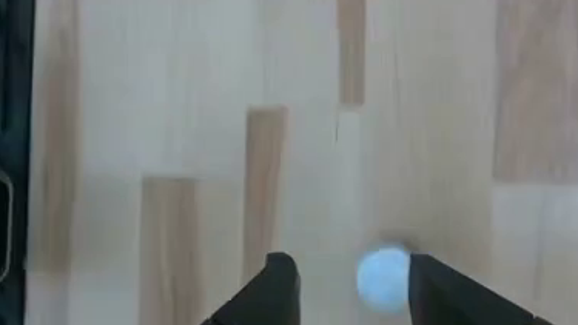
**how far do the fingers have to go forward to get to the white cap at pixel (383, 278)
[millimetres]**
43 mm in the pointing direction.

